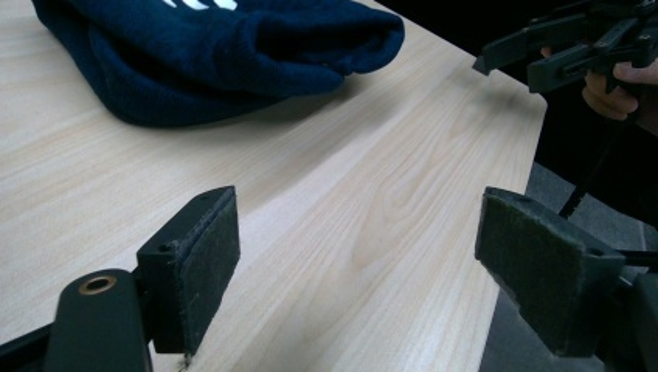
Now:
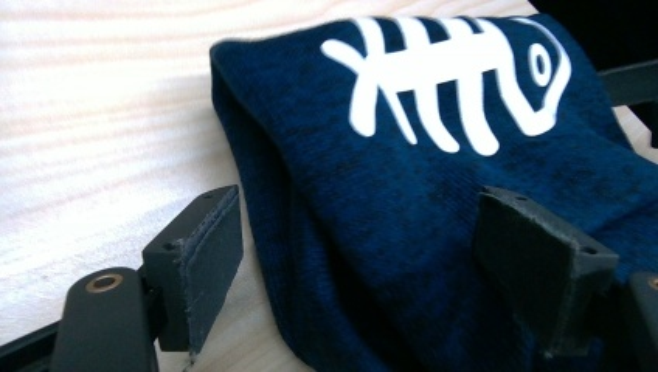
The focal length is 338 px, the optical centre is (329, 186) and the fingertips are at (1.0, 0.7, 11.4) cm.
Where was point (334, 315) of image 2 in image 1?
[132, 77]
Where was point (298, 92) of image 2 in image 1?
out of view
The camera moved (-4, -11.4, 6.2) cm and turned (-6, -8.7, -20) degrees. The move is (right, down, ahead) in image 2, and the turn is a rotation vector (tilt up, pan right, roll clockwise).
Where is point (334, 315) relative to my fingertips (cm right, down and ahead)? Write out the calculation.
Same point in image 1: (132, 77)
Lens distortion: small
Without the rotation = (132, 77) rotated by (6, 8.7, 20) degrees = (240, -7)
Shift in y = -7 − 315 = -322 px
Pixels from centre = -7 − 186 = -193 px
Depth = (focal length × move down − pixels from centre × move ahead) ÷ shift = (338 × (-11.4) − (-193) × 6.2) ÷ (-322) = (-3853.2 − (-1196.6)) ÷ (-322) = -2656.6 ÷ (-322) = 8.3 cm
Right of the camera = (x − centre x) × depth ÷ focal length = (334 − 329) × 8.3 ÷ 338 = 0.1 cm
Down from the camera = (y − centre y) × depth ÷ focal length = (315 − 186) × 8.3 ÷ 338 = 3.2 cm
Offset = (right, down, depth) − fingertips = (0.1, 3.2, 8.3) − (1.0, 0.7, 11.4) = (-0.9, 2.5, -3.1) cm
Between the fingers? maybe
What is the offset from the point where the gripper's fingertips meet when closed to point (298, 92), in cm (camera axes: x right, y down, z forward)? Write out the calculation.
Same point in image 1: out of view, so can't triangulate
Depth by eye ≈ 10.6 cm
Right of the camera = (x − centre x) × depth ÷ focal length = (298 − 329) × 10.6 ÷ 338 = -1.0 cm
Down from the camera = (y − centre y) × depth ÷ focal length = (92 − 186) × 10.6 ÷ 338 = -2.9 cm
Offset = (right, down, depth) − fingertips = (-1.0, -2.9, 10.6) − (1.0, 0.7, 11.4) = (-2.0, -3.6, -0.8) cm
Between the fingers? no
